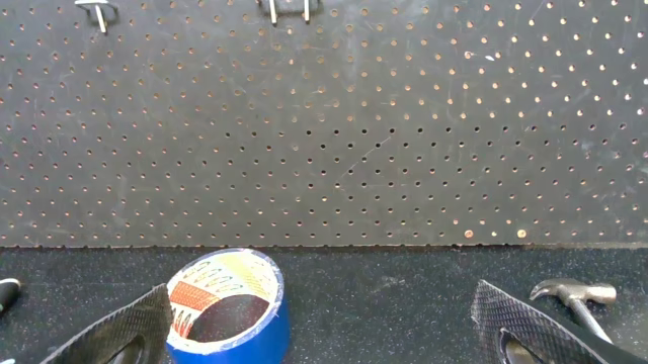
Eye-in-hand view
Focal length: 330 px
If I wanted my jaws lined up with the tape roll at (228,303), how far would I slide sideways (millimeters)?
82 mm to the left
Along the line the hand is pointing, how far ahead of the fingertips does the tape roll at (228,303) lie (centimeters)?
12.3 cm
